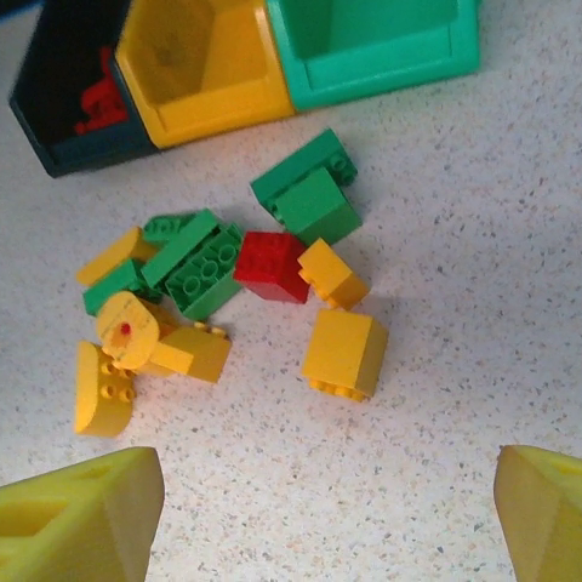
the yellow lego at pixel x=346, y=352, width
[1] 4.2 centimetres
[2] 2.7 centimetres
[1] 4.2 centimetres
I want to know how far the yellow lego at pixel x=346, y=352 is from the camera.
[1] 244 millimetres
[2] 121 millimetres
[1] 244 millimetres
